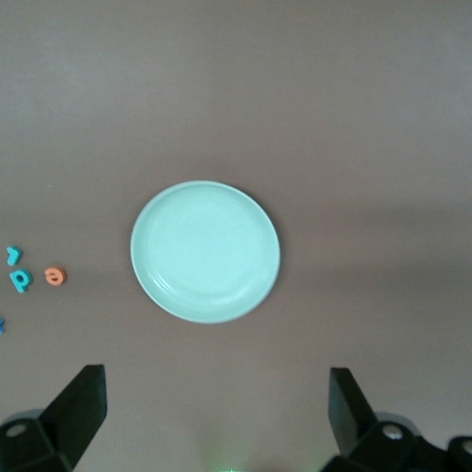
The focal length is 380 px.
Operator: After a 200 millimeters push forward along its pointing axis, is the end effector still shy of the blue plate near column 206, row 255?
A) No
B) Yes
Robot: B
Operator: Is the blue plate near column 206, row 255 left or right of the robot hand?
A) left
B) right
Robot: A
